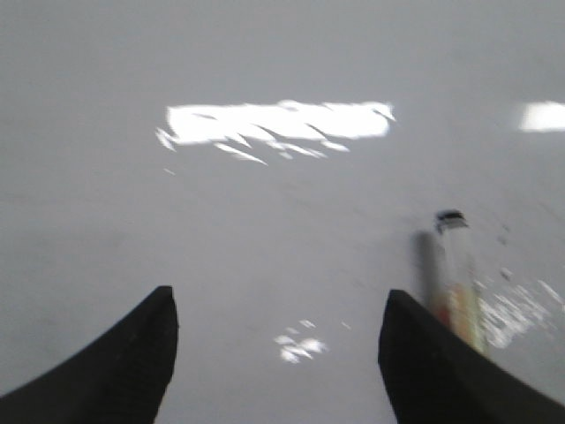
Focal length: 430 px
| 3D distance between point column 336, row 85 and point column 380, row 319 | 136 mm |
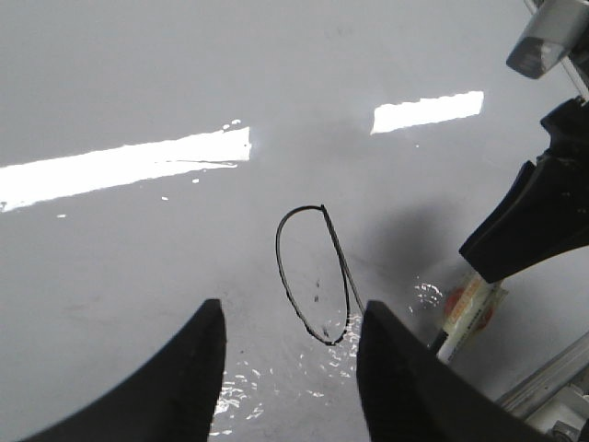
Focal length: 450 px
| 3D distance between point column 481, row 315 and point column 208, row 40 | 260 mm |
